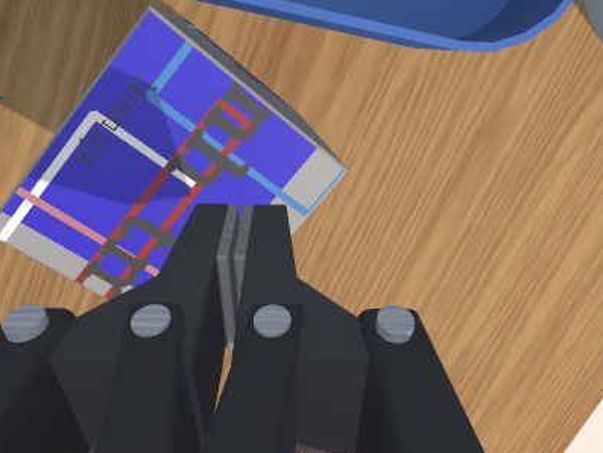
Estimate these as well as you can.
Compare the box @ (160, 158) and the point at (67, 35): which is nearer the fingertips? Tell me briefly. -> The box @ (160, 158) is nearer.
